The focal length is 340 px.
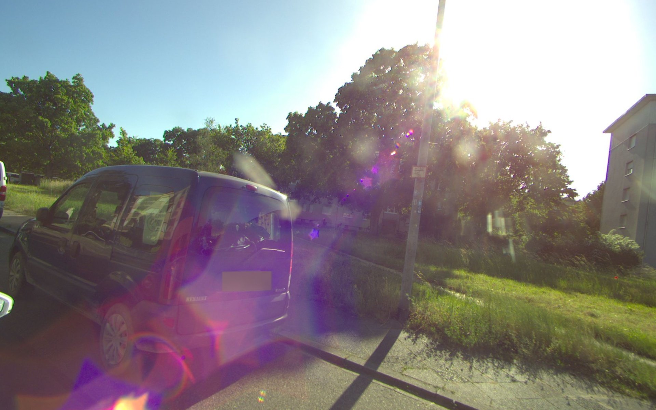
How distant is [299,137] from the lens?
25.8 meters

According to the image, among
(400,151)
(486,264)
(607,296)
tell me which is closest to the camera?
(607,296)

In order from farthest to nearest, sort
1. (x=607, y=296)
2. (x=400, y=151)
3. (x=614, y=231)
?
(x=614, y=231) > (x=400, y=151) > (x=607, y=296)

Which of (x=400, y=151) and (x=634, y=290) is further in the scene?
(x=400, y=151)

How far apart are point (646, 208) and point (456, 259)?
3021cm

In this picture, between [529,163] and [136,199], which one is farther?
[529,163]

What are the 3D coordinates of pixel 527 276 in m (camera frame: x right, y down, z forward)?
(6.86, 2.08, 11.67)

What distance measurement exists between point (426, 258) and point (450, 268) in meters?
1.64

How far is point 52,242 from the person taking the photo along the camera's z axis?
11.9 ft

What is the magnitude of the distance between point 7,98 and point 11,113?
2881 millimetres

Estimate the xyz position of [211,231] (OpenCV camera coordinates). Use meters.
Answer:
(-0.98, 0.14, 2.81)

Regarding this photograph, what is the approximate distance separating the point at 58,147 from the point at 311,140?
1345 inches

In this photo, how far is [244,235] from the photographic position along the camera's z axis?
318 centimetres

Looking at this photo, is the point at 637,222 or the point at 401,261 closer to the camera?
the point at 401,261

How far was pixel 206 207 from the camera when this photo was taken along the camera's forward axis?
2774mm

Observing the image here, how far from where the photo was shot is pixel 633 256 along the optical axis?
27873mm

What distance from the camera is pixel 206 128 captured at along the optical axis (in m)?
61.2

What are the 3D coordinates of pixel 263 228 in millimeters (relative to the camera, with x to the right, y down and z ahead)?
(-696, 140, 3537)

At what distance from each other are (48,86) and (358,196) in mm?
36325

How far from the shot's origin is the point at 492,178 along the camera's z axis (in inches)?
1275

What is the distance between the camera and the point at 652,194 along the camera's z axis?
101 feet

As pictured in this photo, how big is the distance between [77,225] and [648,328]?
9.31 metres

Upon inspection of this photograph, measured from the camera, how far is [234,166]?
46.5 m
